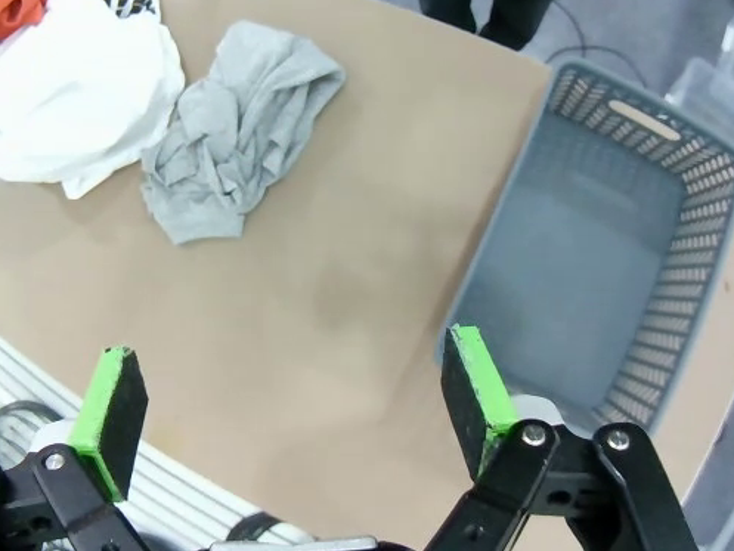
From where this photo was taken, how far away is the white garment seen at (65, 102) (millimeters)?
About 516 millimeters.
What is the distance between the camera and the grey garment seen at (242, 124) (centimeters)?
Looks like 55.7 centimeters.
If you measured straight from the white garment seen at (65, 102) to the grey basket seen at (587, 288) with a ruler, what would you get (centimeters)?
My estimate is 58.7 centimeters.
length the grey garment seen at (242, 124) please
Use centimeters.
I'd put the grey garment seen at (242, 124) at 26.3 centimeters.
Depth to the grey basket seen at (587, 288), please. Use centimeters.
Roughly 52.3 centimeters from the viewpoint.
